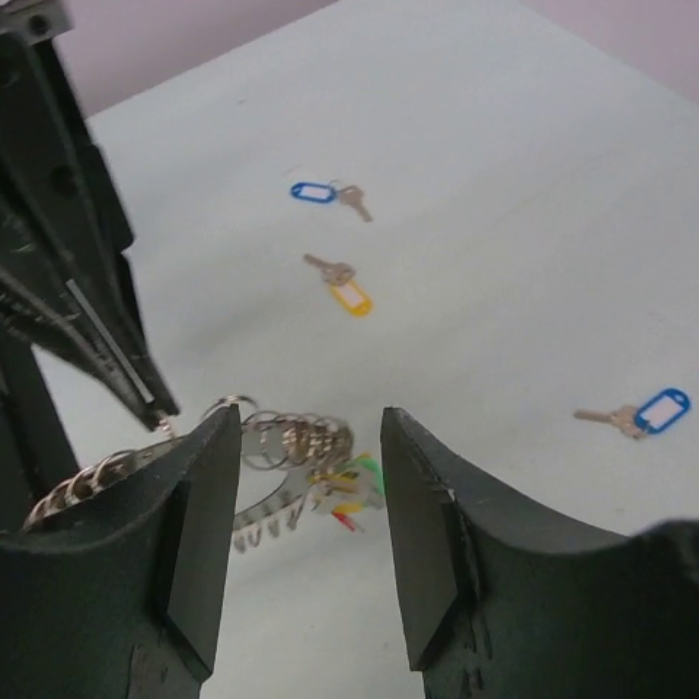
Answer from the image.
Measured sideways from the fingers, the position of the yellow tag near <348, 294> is 3.1 cm to the right.
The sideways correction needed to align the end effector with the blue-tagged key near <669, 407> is 26.9 cm to the right.
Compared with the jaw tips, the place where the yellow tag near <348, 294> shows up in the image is higher.
